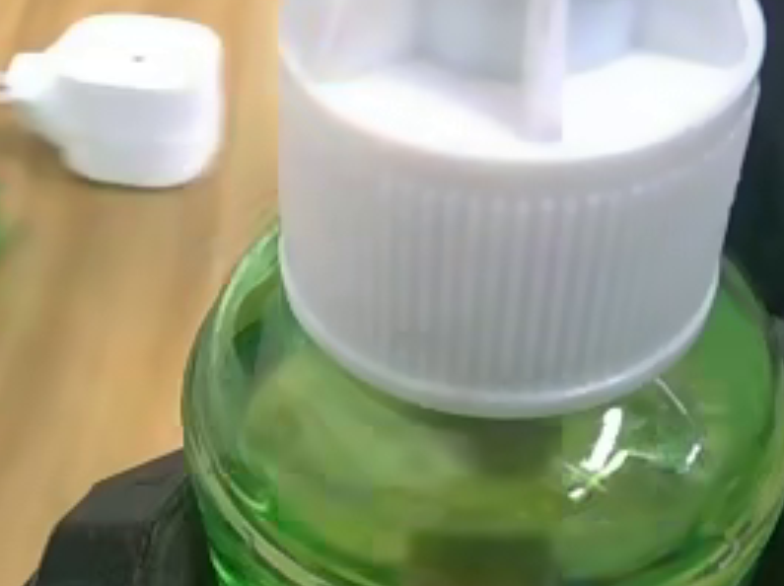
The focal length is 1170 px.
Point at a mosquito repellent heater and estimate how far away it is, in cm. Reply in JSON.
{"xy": [116, 93], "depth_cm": 40.7}
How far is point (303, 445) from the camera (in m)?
0.071
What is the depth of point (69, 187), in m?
0.418
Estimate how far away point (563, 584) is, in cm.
7.1
